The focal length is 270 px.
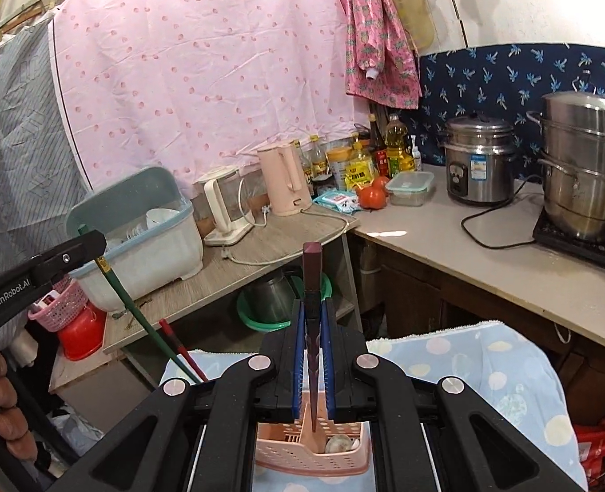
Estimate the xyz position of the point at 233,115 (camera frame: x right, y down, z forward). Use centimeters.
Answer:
(-24.9, -46.4, 88.6)

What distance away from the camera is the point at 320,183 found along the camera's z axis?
1066 millimetres

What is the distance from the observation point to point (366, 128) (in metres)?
1.116

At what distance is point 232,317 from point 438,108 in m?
1.229

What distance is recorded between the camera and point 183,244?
26.92 inches

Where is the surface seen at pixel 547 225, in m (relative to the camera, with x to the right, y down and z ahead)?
(0.609, -0.049, 0.481)

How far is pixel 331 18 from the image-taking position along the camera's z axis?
0.912 m

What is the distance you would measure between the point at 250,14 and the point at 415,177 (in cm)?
89.4

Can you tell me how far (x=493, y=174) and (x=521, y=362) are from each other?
57.7 cm

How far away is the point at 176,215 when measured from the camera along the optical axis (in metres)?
0.645

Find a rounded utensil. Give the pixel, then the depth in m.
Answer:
[339, 442], 0.301 m

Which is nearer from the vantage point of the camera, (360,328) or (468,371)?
(468,371)

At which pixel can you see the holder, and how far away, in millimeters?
(308, 460), 246 millimeters

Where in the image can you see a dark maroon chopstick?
(312, 280)

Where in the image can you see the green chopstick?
(133, 308)

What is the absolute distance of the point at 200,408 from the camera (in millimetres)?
63

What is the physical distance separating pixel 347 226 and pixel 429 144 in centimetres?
74.2

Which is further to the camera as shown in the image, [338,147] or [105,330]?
[338,147]

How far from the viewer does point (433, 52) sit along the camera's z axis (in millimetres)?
854

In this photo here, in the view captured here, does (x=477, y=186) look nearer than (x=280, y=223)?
Yes

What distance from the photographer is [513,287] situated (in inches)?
17.01
